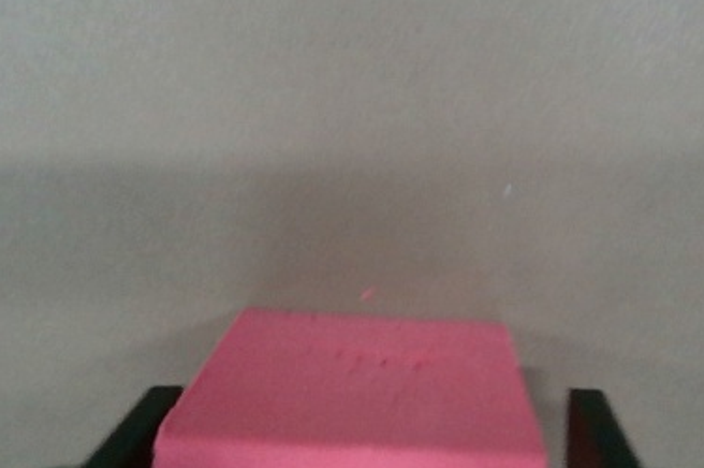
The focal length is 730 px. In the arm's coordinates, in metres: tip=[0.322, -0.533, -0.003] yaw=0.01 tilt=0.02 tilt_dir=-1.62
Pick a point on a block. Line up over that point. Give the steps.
Block: at (351, 459)
Going straight down, the gripper lands at: (376, 443)
Gap right in the image ~ 0.000 m
Gap up in the image ~ 0.024 m, ignoring height (the point only appears below the landing spot because of the viewpoint)
Image right, in the arm's axes = (cos(yaw), sin(yaw)) = (cos(0.01), sin(0.01)) = (1.000, 0.010)
Image up, in the arm's axes = (-sin(yaw), cos(yaw)) = (-0.010, 1.000)
Move = gap right * image right + gap up * image up = 0.000 * (1.000, 0.010) + 0.024 * (-0.010, 1.000) = (0.000, 0.024) m
Goal = tip + move = (0.322, -0.533) + (0.000, 0.024) = (0.322, -0.509) m
Length of the move = sqrt(0.000**2 + 0.024**2) = 0.024 m
Already lined up (within 0.02 m)? 0.024 >= 0.02, so no
